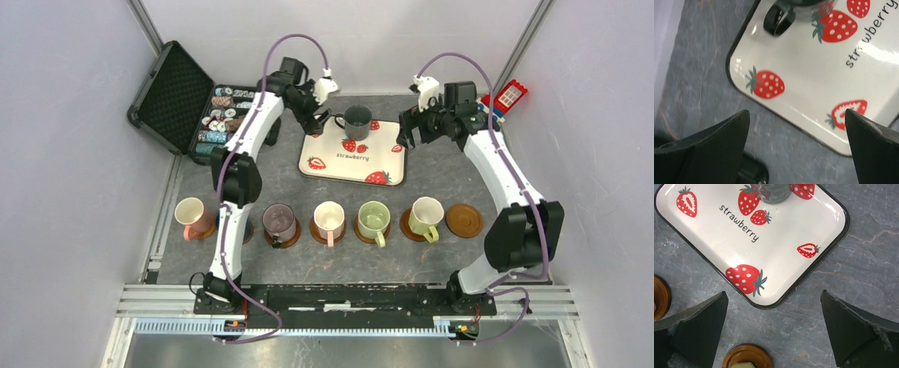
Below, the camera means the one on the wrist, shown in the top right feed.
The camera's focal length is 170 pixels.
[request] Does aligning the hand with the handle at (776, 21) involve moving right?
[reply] no
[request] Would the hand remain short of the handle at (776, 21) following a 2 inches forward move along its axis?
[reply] yes
